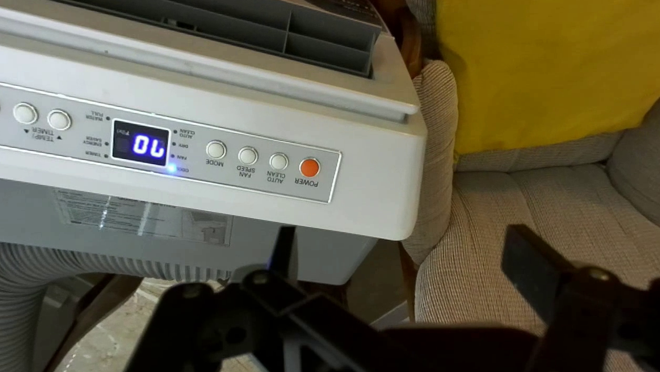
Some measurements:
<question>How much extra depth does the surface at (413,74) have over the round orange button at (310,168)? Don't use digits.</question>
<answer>seven inches</answer>
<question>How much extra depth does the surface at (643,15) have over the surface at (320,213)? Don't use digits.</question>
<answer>seven inches</answer>
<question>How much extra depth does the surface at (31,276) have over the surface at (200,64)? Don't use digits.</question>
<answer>thirteen inches</answer>
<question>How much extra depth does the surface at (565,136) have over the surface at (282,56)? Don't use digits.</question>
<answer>fifteen inches</answer>
